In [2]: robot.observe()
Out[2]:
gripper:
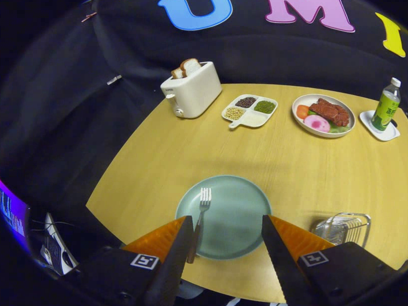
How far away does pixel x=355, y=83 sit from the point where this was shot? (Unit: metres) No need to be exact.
0.37 m
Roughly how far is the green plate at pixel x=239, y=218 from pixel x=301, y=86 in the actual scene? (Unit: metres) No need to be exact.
0.63 m
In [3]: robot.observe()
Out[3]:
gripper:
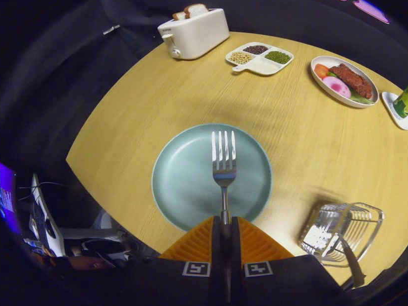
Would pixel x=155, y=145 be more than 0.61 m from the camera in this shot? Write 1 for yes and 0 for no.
0
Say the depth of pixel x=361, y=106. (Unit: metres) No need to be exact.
0.21 m
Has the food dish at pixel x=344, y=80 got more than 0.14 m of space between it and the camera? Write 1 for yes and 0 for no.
1
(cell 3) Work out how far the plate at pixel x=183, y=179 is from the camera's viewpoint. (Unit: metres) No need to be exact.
0.28 m
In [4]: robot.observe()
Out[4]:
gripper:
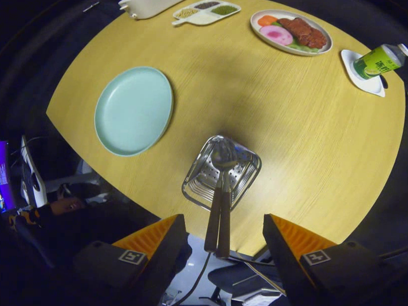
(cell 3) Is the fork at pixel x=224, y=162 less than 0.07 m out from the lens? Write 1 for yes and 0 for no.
0
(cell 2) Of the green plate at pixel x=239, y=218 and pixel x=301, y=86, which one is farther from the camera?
Pixel x=301, y=86
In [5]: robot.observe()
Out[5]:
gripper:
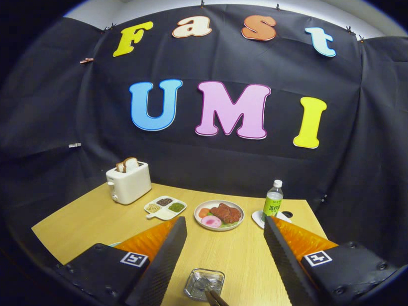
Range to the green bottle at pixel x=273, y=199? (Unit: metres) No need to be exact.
0.48 m
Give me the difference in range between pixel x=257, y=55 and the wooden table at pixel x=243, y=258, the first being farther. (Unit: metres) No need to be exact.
0.25 m
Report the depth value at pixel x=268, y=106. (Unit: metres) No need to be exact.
0.68 m
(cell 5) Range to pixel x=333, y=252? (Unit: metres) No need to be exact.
0.05 m
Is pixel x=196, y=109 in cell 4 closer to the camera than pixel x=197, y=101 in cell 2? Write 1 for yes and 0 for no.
1
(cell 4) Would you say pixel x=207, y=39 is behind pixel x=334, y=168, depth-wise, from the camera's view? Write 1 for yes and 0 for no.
1
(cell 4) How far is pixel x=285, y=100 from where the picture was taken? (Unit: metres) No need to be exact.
0.26 m
